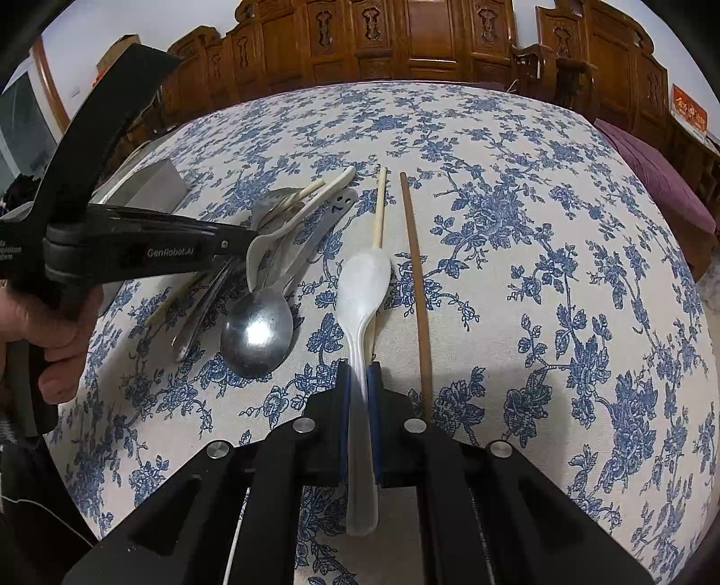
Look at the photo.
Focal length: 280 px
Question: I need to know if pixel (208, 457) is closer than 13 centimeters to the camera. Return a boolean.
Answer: True

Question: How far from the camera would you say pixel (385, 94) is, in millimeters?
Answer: I'd estimate 390 millimeters.

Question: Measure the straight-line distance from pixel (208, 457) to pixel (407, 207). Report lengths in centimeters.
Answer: I get 19.3 centimeters.

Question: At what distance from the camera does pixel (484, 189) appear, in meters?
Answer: Pixel (484, 189) sits about 0.198 meters away.

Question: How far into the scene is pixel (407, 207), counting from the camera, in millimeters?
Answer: 195 millimeters from the camera.

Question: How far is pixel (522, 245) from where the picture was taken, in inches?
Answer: The depth is 6.3 inches.

